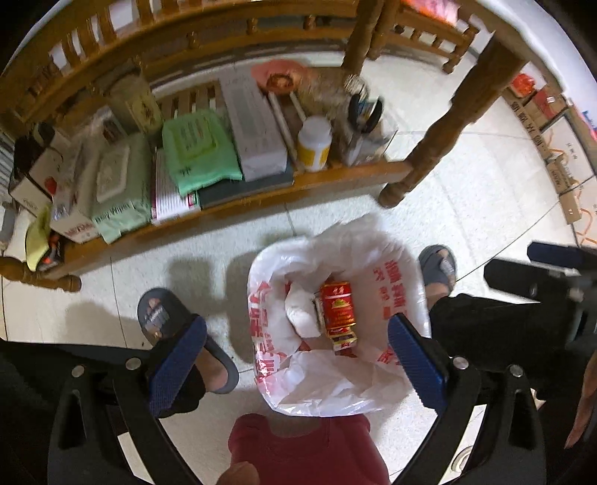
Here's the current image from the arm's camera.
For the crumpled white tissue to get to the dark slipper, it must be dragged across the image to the left.
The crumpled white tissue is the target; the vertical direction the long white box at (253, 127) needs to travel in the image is down.
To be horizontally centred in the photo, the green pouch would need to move right.
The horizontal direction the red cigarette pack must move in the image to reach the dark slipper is left.
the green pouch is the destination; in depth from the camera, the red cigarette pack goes closer
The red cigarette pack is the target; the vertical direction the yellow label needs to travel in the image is down.
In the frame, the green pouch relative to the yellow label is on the left.
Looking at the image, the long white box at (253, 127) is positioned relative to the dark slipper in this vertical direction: up.
